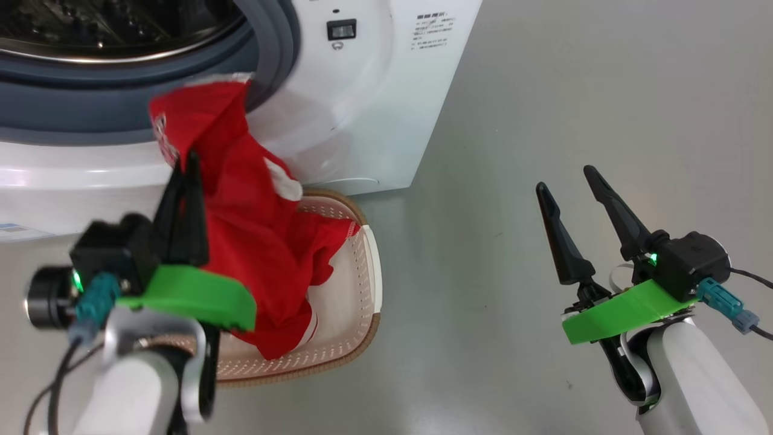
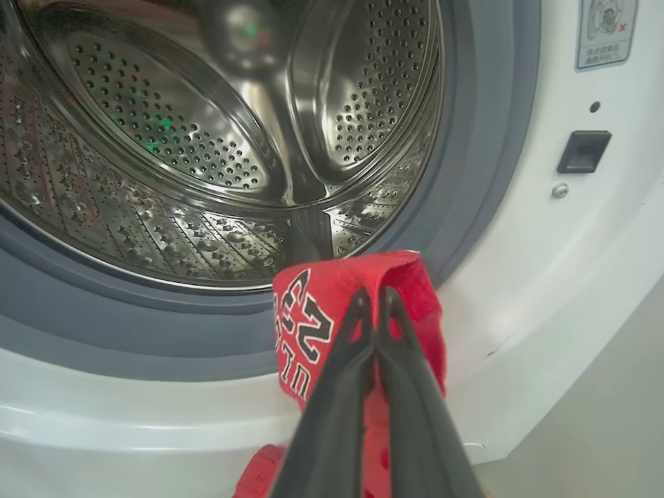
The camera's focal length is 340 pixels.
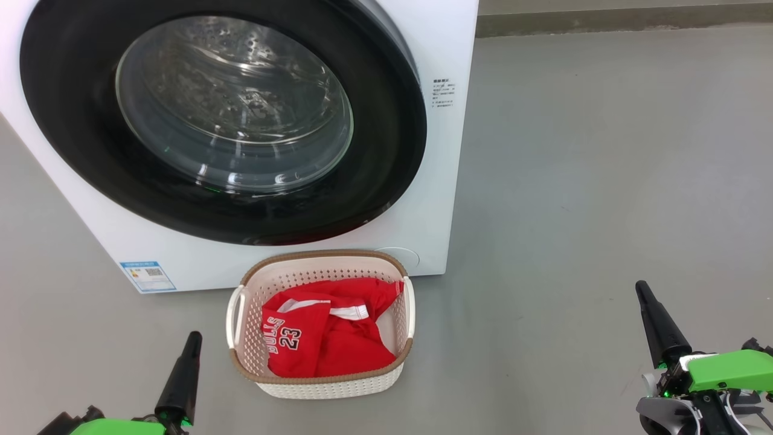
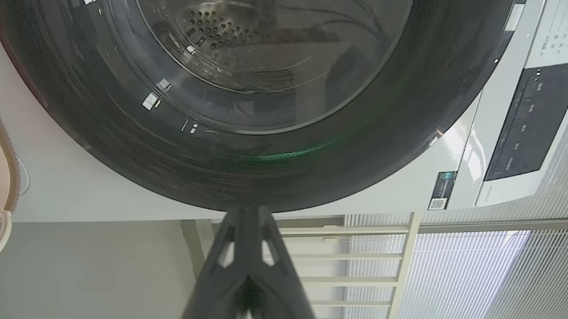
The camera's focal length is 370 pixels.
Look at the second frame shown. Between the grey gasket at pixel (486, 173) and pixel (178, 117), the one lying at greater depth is pixel (178, 117).
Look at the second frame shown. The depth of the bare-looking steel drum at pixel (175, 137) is 53.4 cm.
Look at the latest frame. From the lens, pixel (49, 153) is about 44.1 cm away.
